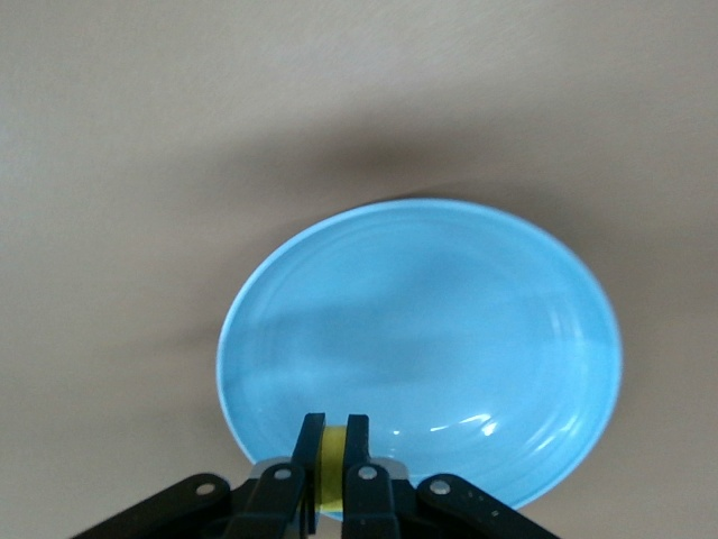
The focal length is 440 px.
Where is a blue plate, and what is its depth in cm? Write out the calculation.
Pixel: (434, 317)
Opposite edges: (231, 309), (620, 377)
Size in pixels = sqrt((620 - 231)^2 + (377 - 309)^2) = 395 px
True size ≈ 18.6 cm
Depth = focal length * true size / size in pixels = 440 * 18.6 / 395 = 20.7 cm
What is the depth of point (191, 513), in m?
0.101
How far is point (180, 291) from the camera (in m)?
0.225
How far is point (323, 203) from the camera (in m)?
0.205
